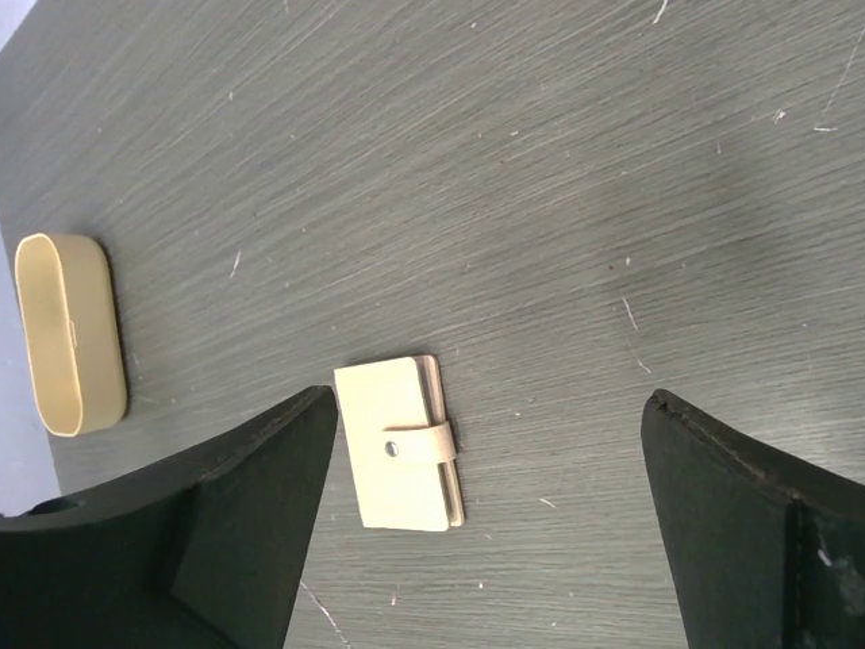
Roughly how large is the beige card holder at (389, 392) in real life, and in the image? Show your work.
Real size ≈ 10.4 cm
Edges: (384, 361), (417, 529)
Size in pixels = sqrt((417 - 384)^2 + (529 - 361)^2) = 171 px
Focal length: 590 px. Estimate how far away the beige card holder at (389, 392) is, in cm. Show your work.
Depth = focal length * real size / size in pixels = 590 * 10.4 / 171 = 35.9 cm
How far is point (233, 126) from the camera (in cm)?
42.5
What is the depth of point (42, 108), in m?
0.584
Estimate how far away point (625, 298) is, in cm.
28.0
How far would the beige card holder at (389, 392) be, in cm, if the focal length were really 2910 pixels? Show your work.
Depth = focal length * real size / size in pixels = 2910 * 10.4 / 171 = 177.0 cm
